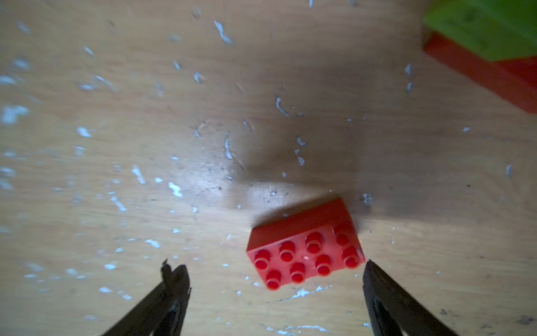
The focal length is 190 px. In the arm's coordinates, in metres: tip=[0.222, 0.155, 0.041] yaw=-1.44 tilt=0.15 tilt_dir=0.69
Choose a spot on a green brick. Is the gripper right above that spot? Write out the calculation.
Green brick: at (493, 27)
Going straight down, the gripper lands at: (275, 251)
Error right in the picture ≈ 0.065 m
Error up in the picture ≈ 0.097 m
Picture right, in the arm's axes = (cos(yaw), sin(yaw)) = (cos(-1.44), sin(-1.44)) = (0.130, -0.991)
Picture up, in the arm's axes = (-sin(yaw), cos(yaw)) = (0.991, 0.130)
Move = error right × picture right + error up × picture up = 0.065 × (0.130, -0.991) + 0.097 × (0.991, 0.130) = (0.105, -0.052) m
New position = tip + move = (0.222, 0.155) + (0.105, -0.052) = (0.327, 0.103) m
Length of the move = √(0.105² + (-0.052)²) = 0.117 m
Lined up (within 0.02 m)? 0.117 ≥ 0.02, so no
